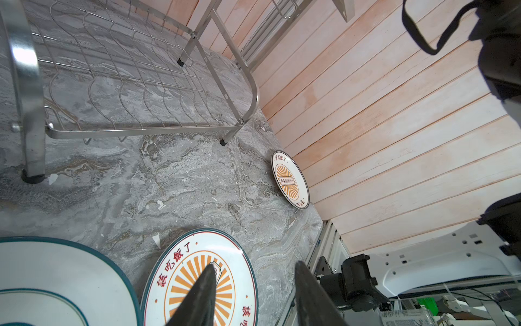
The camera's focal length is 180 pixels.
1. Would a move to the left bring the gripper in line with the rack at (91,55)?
Yes
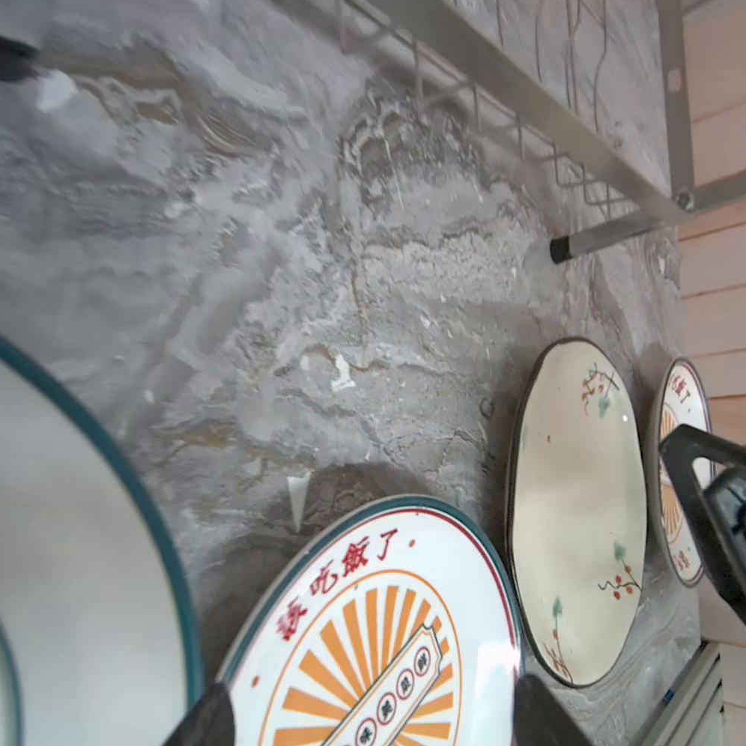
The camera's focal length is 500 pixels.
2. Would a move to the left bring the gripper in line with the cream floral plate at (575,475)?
No
